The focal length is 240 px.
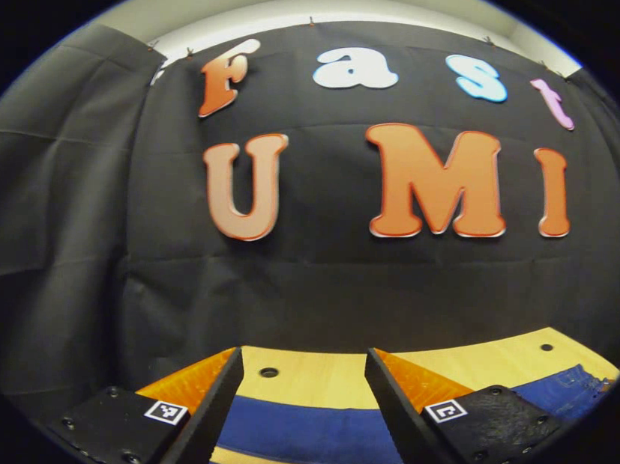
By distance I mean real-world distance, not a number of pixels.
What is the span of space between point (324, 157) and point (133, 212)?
66.6cm

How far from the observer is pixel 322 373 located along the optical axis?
2.009 ft

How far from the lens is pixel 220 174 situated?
0.74m

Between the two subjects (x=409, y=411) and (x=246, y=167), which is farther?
(x=246, y=167)

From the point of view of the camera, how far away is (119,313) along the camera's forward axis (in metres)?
0.63

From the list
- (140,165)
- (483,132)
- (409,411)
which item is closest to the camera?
(409,411)

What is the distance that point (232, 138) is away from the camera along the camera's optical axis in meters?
0.73

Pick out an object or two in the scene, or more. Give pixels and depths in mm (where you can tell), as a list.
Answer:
- table (318, 376): 601 mm
- jeans (304, 432)

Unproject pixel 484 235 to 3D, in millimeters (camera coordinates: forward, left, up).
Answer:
(520, -468, 0)

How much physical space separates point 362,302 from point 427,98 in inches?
28.80

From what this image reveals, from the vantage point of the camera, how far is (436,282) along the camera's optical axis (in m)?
0.60

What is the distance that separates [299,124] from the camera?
65.5 centimetres

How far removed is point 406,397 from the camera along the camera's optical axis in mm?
78

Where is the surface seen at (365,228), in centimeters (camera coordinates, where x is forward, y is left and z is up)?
(64.6, -15.2, 1.2)

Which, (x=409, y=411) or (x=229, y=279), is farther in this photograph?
(x=229, y=279)

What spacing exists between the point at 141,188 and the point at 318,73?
747 mm

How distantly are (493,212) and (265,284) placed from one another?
0.73 m

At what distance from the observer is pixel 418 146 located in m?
0.56
